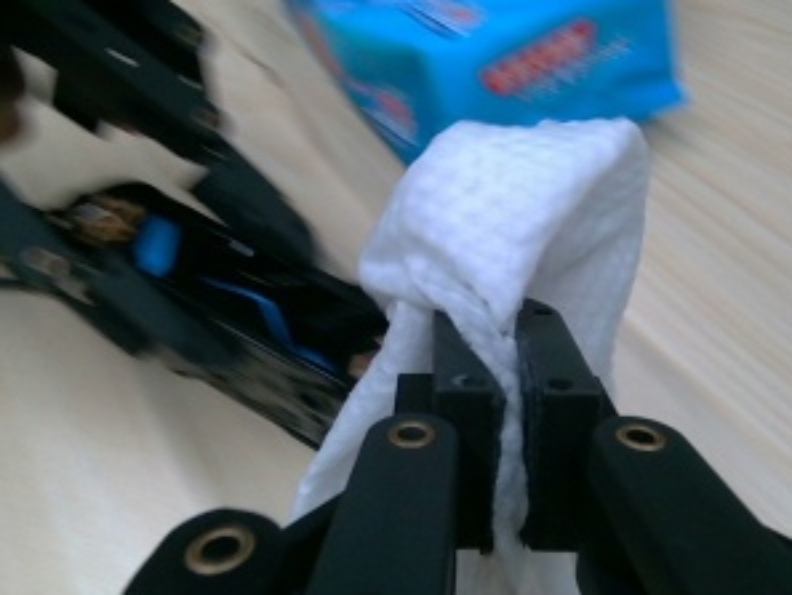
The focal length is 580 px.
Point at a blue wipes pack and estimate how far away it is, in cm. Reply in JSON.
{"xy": [444, 52], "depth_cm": 20.1}
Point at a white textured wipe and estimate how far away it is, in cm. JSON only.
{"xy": [510, 222], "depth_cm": 9.5}
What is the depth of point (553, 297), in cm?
11.3
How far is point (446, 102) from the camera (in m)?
0.207
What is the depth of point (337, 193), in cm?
24.7
